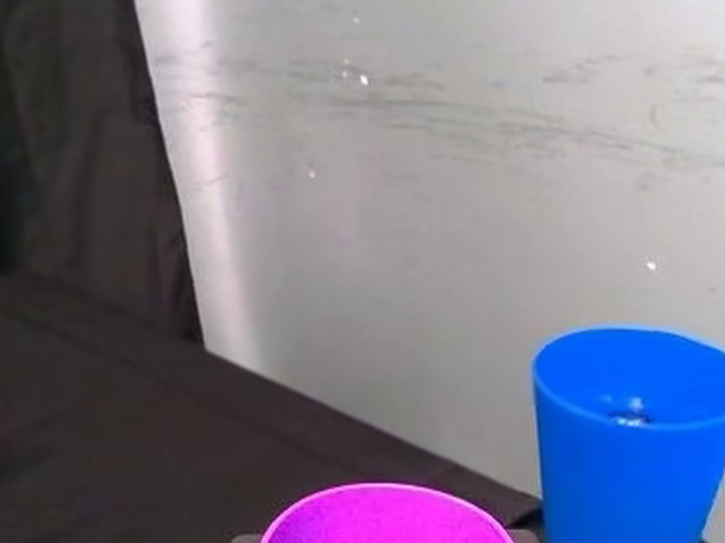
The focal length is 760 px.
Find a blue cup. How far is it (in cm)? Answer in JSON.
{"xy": [673, 428], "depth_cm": 20.0}
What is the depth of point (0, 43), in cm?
80.4
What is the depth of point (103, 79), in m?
0.879
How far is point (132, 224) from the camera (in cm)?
94.2
